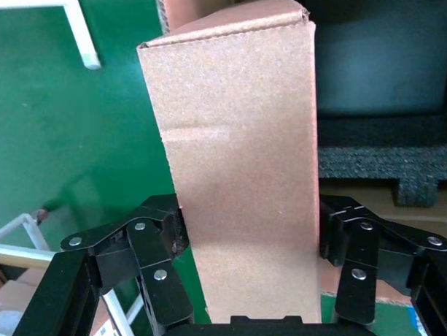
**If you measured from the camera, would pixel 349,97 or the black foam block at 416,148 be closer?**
The black foam block at 416,148.

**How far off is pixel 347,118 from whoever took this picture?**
0.421 m.

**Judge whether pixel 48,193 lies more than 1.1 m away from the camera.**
Yes.

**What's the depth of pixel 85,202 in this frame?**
1.810 m.

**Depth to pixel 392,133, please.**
0.360 m.

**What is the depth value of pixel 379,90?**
0.395 m.

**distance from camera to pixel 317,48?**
0.395 m.

